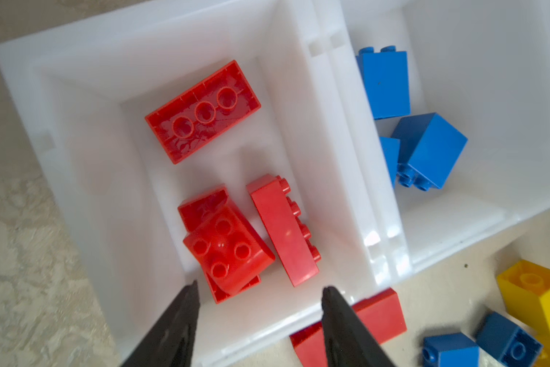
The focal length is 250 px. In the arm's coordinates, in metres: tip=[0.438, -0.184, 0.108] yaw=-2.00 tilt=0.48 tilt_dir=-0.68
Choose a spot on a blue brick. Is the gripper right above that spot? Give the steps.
Blue brick: pixel (505, 340)
Going straight down, the gripper lands at: (250, 260)
Error right in the image ≈ 0.211 m
Error up in the image ≈ -0.085 m
Image right, in the arm's axes = (cos(yaw), sin(yaw)) = (cos(-2.00), sin(-2.00)) = (-0.416, -0.909)
Image up, in the arm's axes = (-sin(yaw), cos(yaw)) = (0.909, -0.416)
Move = error right × image right + error up × image up = 0.211 × (-0.416, -0.909) + (-0.085) × (0.909, -0.416) = (-0.165, -0.156) m
Target = tip + move = (0.438, -0.184) + (-0.165, -0.156) = (0.273, -0.340) m
Distance to move = √((-0.165)² + (-0.156)²) = 0.227 m
Lined up (within 0.02 m)? 0.227 ≥ 0.02, so no
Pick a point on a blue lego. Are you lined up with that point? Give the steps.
Blue lego: pixel (432, 143)
Going straight down, the gripper lands at: (250, 260)
Error right in the image ≈ 0.122 m
Error up in the image ≈ 0.062 m
Image right, in the arm's axes = (cos(yaw), sin(yaw)) = (cos(-2.00), sin(-2.00)) = (-0.416, -0.909)
Image up, in the arm's axes = (-sin(yaw), cos(yaw)) = (0.909, -0.416)
Move = error right × image right + error up × image up = 0.122 × (-0.416, -0.909) + 0.062 × (0.909, -0.416) = (0.006, -0.137) m
Target = tip + move = (0.438, -0.184) + (0.006, -0.137) = (0.444, -0.321) m
Distance to move = √(0.006² + (-0.137)²) = 0.137 m
Lined up (within 0.02 m)? 0.137 ≥ 0.02, so no
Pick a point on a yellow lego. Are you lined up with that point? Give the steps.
Yellow lego: pixel (539, 293)
Going straight down, the gripper lands at: (250, 260)
Error right in the image ≈ 0.229 m
Error up in the image ≈ -0.046 m
Image right, in the arm's axes = (cos(yaw), sin(yaw)) = (cos(-2.00), sin(-2.00)) = (-0.416, -0.909)
Image up, in the arm's axes = (-sin(yaw), cos(yaw)) = (0.909, -0.416)
Move = error right × image right + error up × image up = 0.229 × (-0.416, -0.909) + (-0.046) × (0.909, -0.416) = (-0.137, -0.189) m
Target = tip + move = (0.438, -0.184) + (-0.137, -0.189) = (0.301, -0.373) m
Distance to move = √((-0.137)² + (-0.189)²) = 0.233 m
Lined up (within 0.02 m)? 0.233 ≥ 0.02, so no
